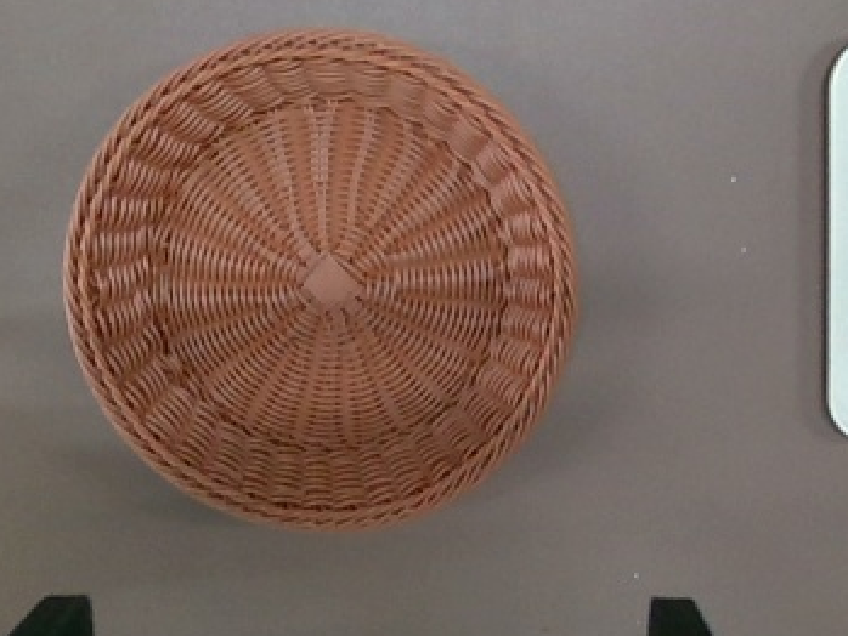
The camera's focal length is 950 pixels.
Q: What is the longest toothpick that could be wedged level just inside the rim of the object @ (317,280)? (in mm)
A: 273
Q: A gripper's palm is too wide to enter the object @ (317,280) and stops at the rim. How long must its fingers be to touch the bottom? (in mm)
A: 47
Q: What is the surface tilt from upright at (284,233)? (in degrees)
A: 89
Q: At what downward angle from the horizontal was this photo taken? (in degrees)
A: 78
